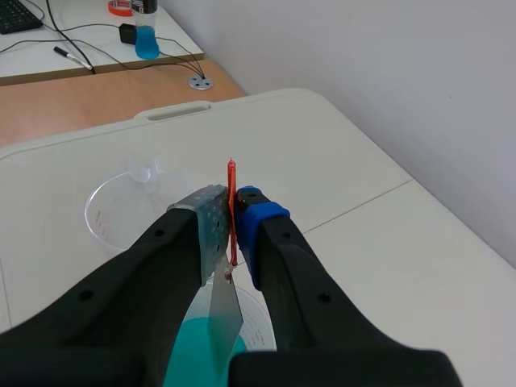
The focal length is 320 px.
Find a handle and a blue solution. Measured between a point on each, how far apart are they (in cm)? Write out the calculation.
Handle: at (176, 110), depth ≈ 51.6 cm
Blue solution: at (147, 50), depth ≈ 94.3 cm
Difference in the image plane ≈ 35.7 cm
Depth difference = 94.3 - 51.6 = 42.7 cm
Straight-line distance = sqrt(difference in the image plane^2 + depth difference^2) = sqrt(35.7^2 + 42.7^2) = 55.7 cm
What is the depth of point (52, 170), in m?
0.387
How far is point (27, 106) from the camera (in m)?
0.737
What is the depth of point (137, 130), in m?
0.455
